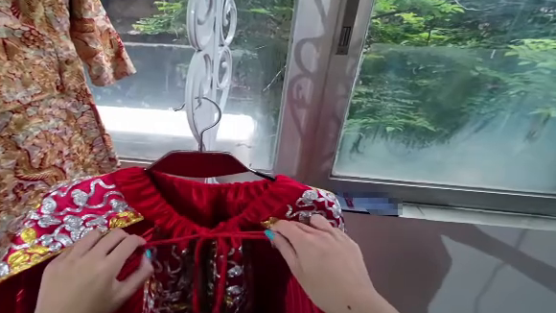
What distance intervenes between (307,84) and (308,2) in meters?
0.23

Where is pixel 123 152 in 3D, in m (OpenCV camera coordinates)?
(-0.426, -0.012, 0.814)

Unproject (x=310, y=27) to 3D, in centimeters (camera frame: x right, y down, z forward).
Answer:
(7.2, -36.0, 61.2)

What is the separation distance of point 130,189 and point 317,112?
507mm

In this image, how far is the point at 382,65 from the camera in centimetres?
327.9

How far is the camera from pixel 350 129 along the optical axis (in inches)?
87.81

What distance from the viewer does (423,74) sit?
3.49m

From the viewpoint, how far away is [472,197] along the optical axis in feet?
3.07

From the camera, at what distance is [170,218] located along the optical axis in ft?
1.26

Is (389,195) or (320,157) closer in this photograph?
(320,157)

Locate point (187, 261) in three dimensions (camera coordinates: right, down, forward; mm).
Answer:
(-114, 168, 409)

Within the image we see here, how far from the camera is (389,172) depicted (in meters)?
0.90

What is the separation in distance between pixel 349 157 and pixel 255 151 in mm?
251

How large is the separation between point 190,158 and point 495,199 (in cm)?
88.3

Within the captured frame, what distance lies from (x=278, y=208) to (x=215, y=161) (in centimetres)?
11.9

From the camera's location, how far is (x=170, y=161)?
0.37 m

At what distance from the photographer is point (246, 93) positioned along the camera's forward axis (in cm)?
72.2

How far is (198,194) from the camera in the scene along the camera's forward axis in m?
0.41

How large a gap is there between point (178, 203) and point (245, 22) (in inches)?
203.64
